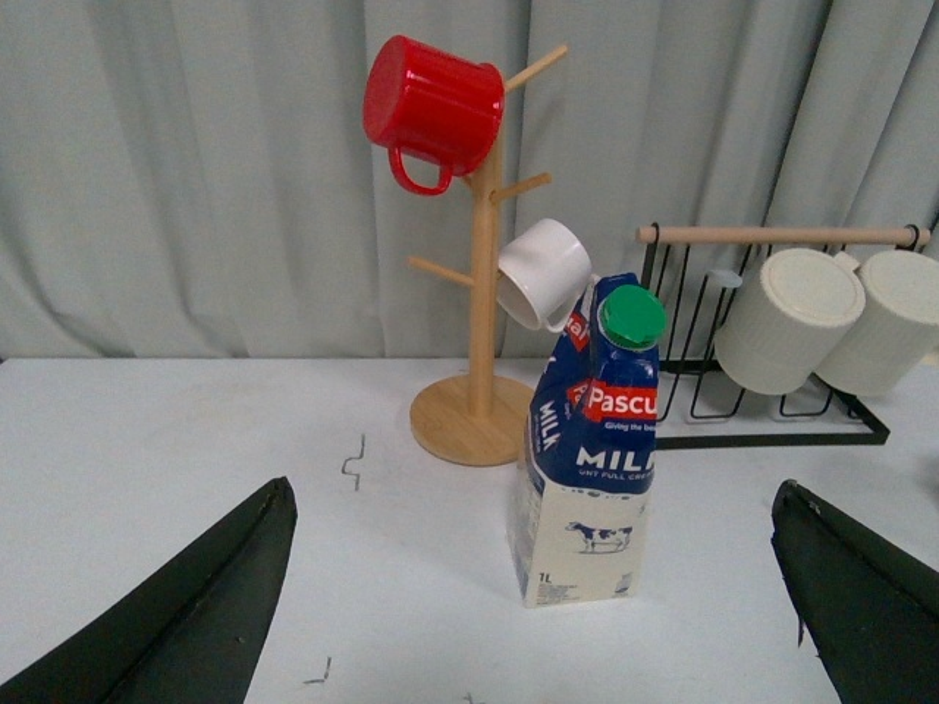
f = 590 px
Which way, right or left in the camera's view, would the wooden mug tree move if kicked on the side turned away from the green cap located at x=634, y=321? right
Looking at a see-through print of this image from the printed side, is the wooden mug tree to the right or left of the green cap located at x=634, y=321? left
If a fog effect that thickens with distance were added to this image, which of the wooden mug tree or the green cap located at x=634, y=321 would look more washed out? the wooden mug tree
